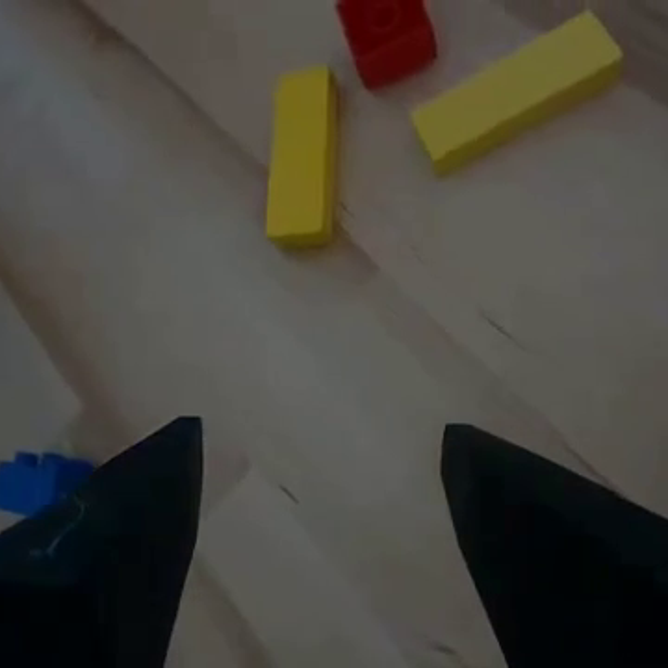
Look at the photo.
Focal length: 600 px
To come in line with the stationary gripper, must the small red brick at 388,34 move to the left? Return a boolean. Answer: true
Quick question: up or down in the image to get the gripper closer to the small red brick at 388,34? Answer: up
